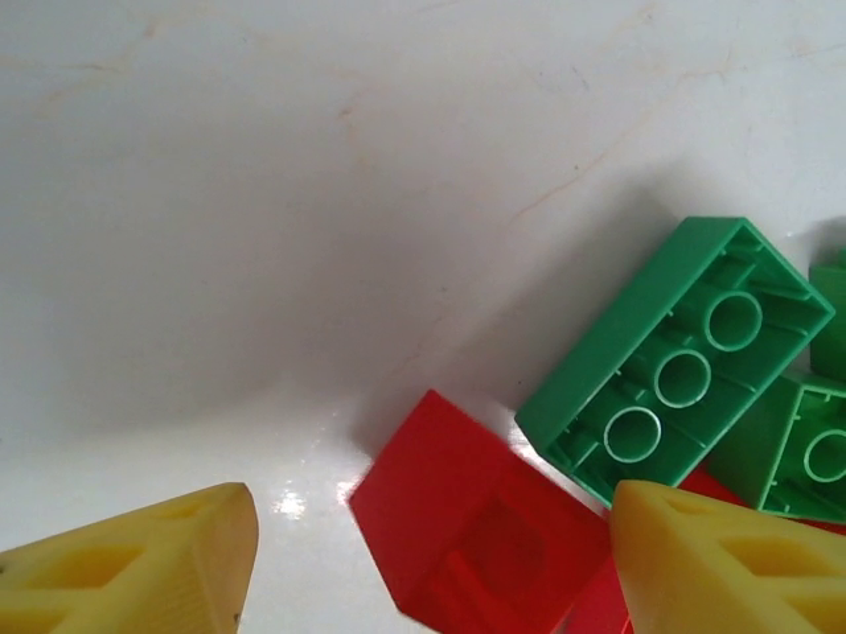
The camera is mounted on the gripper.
[request] I need the image direction: is the green rectangular brick at (674, 357) up or down from the red wedge-shaped plastic brick at (463, 528) in this shot?
[reply] up
[request] In this wrist-camera shot, is the green rectangular brick at (674, 357) to the right or the left of the red wedge-shaped plastic brick at (463, 528)?
[reply] right
